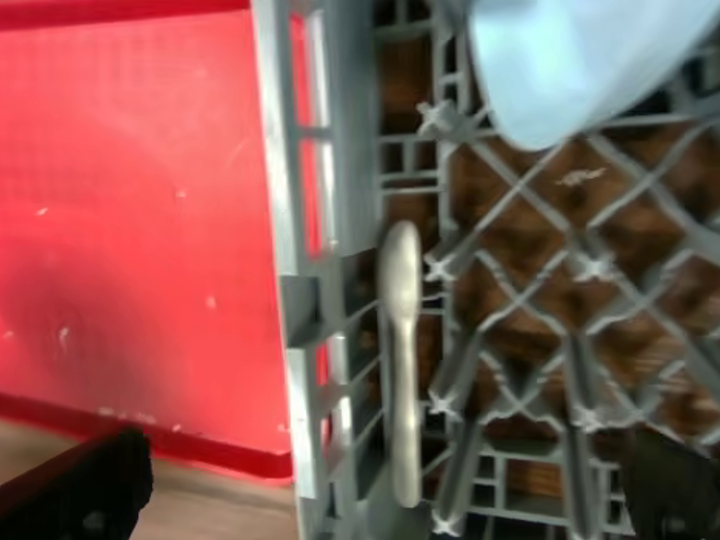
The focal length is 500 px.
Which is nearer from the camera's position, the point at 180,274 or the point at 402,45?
the point at 402,45

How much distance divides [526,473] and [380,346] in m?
0.107

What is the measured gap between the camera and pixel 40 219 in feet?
1.199

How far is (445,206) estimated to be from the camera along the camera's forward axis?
245 mm

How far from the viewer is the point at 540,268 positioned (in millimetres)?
233

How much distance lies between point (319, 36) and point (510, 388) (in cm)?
18.3

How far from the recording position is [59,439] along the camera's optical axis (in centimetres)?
40.9

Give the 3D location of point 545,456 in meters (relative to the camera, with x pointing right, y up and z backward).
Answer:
(0.096, -0.096, -0.252)

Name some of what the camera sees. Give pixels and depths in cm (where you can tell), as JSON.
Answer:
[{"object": "flat red tray", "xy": [68, 208], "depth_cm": 35.5}, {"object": "grey rack", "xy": [305, 222], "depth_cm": 19.2}, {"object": "light blue dish", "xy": [590, 54]}, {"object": "white spoon", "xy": [403, 360], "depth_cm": 26.3}]

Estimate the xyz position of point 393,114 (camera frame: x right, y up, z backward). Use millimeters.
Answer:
(18, 81, -259)

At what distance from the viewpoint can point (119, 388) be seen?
37.1 cm

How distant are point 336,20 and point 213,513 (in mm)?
334

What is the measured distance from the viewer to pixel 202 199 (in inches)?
12.40

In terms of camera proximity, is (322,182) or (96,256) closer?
(322,182)

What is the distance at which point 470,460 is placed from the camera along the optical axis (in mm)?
234

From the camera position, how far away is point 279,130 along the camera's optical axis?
17.8 centimetres

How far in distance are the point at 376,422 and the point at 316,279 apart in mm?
117

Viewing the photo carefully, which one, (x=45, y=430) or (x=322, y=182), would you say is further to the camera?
(x=45, y=430)
